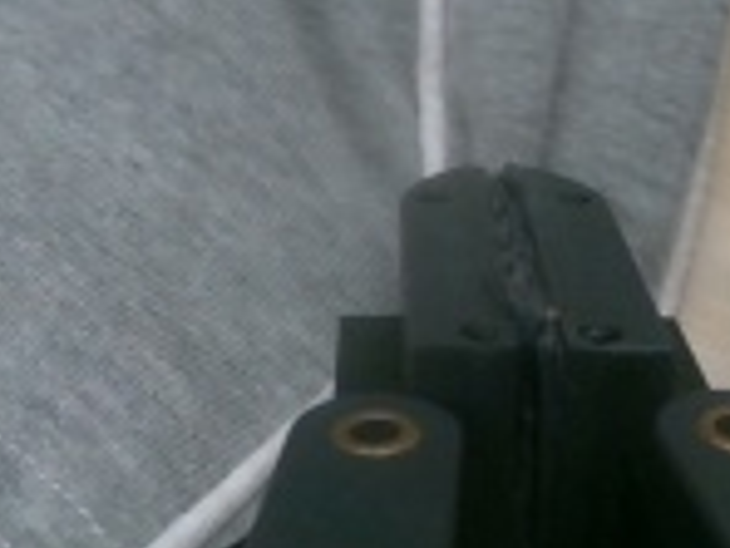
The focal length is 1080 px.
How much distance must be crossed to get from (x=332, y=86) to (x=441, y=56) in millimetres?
12

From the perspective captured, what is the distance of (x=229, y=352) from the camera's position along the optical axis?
9.9 centimetres

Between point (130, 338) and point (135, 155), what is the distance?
22mm

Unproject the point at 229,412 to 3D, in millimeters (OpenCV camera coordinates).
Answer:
(-12, 12, 97)

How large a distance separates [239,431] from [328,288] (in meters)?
0.02

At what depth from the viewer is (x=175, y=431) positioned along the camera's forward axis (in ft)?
0.32

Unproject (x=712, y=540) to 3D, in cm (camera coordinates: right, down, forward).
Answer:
(2.0, 1.5, 6.2)

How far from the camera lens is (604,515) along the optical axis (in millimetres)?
77

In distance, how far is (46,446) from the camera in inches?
3.83

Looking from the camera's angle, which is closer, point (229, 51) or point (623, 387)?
point (623, 387)

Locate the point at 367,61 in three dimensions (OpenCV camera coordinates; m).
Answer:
(0.000, -0.023, 0.117)

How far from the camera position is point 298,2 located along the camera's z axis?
0.402 feet

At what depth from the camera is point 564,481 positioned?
0.08 meters

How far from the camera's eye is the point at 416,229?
0.09 m

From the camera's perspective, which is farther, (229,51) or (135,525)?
(229,51)

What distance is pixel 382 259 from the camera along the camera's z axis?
103 millimetres

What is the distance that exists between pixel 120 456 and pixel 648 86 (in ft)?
0.21

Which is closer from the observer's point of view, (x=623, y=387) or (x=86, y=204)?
(x=623, y=387)

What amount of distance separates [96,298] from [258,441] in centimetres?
2.2

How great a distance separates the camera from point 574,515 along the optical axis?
0.253ft
